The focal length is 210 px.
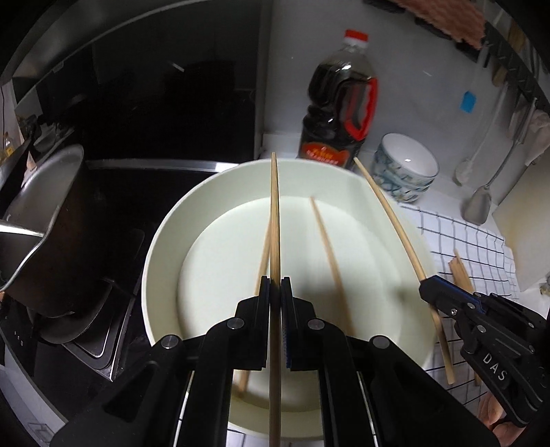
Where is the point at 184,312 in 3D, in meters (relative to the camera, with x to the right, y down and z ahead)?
(-0.091, 0.083, 0.189)

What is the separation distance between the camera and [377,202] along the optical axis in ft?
0.800

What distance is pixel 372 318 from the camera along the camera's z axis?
200 mm

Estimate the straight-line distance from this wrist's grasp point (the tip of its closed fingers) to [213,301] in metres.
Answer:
0.100

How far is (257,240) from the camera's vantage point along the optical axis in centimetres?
24.6

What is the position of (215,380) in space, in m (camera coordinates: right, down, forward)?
(-0.017, 0.044, 0.049)

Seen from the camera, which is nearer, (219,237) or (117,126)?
(219,237)

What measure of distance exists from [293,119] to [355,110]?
0.149 m

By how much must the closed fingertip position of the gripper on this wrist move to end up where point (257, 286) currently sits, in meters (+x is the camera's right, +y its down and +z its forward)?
(-0.017, 0.023, 0.079)

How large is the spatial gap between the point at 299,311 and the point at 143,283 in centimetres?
13.2

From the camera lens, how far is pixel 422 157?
29.6cm

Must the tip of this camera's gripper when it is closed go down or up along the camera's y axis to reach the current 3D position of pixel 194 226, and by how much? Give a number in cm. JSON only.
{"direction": "up", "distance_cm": 3.9}

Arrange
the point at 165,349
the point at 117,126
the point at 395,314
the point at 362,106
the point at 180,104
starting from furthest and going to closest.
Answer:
the point at 117,126 > the point at 180,104 > the point at 362,106 > the point at 395,314 > the point at 165,349

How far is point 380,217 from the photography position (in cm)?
24.9

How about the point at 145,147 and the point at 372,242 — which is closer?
the point at 372,242

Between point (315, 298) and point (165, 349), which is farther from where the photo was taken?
point (315, 298)

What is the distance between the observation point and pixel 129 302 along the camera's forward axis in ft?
0.664

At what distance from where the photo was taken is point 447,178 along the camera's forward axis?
0.373 meters

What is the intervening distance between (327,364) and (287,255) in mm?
182

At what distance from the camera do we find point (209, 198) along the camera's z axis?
0.233 m

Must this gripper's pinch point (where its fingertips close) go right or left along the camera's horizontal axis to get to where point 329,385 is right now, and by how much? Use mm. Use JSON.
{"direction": "right", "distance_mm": 16}

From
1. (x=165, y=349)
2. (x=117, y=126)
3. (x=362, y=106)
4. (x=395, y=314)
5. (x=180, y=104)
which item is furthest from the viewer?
(x=117, y=126)

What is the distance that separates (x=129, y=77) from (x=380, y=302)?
487 millimetres

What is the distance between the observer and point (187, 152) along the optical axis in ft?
1.112

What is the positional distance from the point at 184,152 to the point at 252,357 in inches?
14.37

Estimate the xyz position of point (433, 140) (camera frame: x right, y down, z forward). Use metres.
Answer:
(0.328, -0.185, 0.318)

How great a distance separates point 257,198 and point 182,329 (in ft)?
0.610
